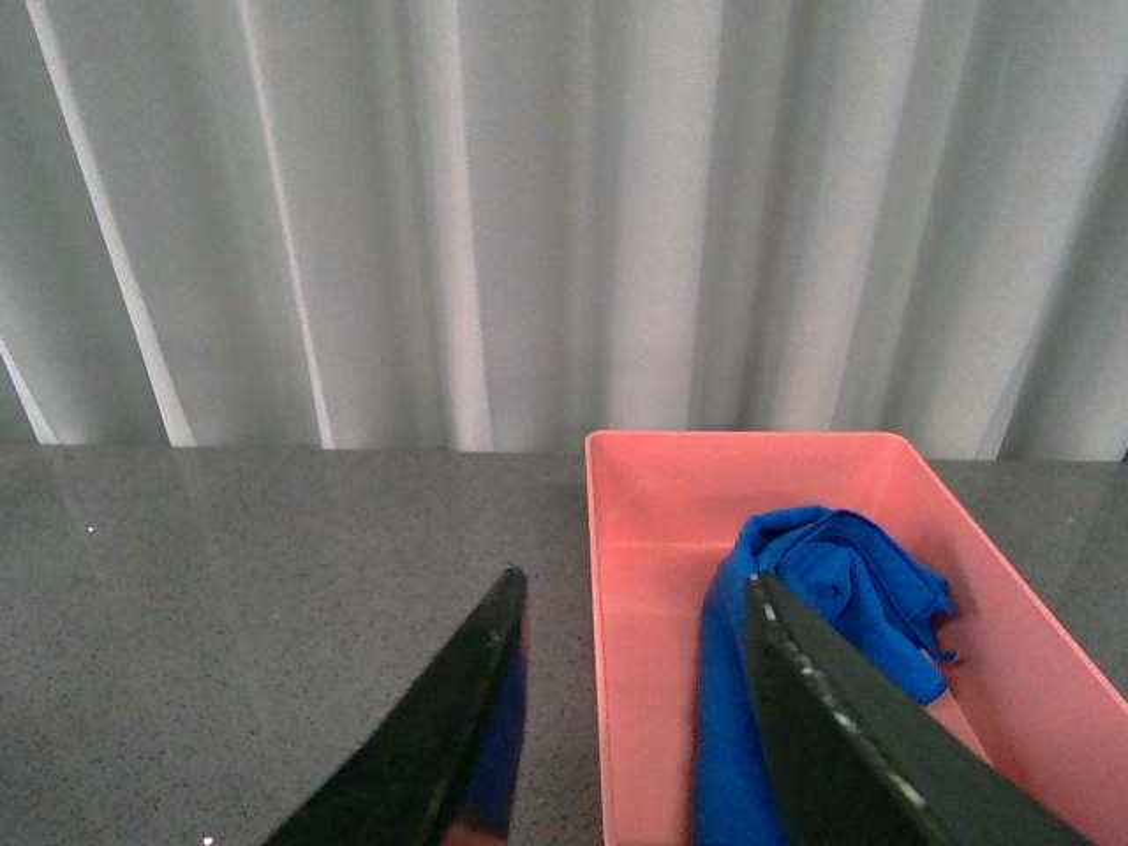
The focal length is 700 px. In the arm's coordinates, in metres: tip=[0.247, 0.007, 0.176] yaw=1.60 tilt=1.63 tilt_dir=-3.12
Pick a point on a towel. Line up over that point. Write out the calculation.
Towel: pixel (832, 556)
Where the gripper would land: below the picture
Gap right in the picture ≈ 0.159 m
Gap up in the picture ≈ 0.282 m
Picture right, in the arm's axes = (cos(yaw), sin(yaw)) = (cos(1.60), sin(1.60)) = (-0.029, 1.000)
Picture up, in the arm's axes = (-sin(yaw), cos(yaw)) = (-1.000, -0.029)
Move = gap right × picture right + gap up × picture up = 0.159 × (-0.029, 1.000) + 0.282 × (-1.000, -0.029) = (-0.287, 0.151) m
New position = tip + move = (0.247, 0.007) + (-0.287, 0.151) = (-0.040, 0.158) m
Distance to move = √((-0.287)² + 0.151²) = 0.324 m
Lined up before moving (within 0.02 m)? 0.324 ≥ 0.02, so no
